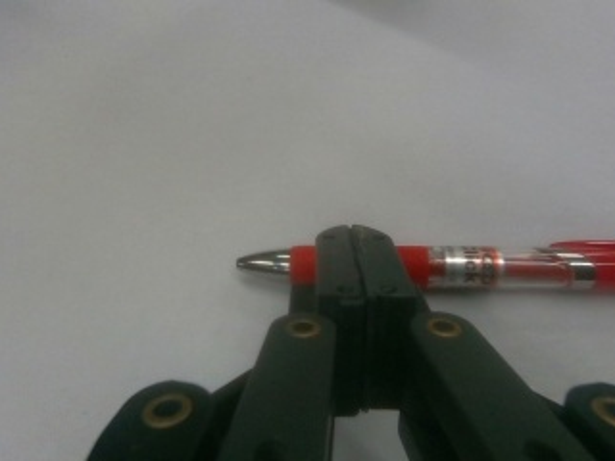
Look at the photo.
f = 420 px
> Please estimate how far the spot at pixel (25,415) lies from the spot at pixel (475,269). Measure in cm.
The distance is about 12.7 cm.
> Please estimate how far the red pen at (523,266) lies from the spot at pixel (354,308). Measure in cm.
The distance is about 6.3 cm.
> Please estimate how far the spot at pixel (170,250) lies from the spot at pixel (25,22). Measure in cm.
The distance is about 16.9 cm.
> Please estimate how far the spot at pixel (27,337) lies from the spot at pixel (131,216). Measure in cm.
The distance is about 4.7 cm.
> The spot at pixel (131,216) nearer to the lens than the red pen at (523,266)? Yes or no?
No
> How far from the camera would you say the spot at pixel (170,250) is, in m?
Roughly 0.135 m from the viewpoint.
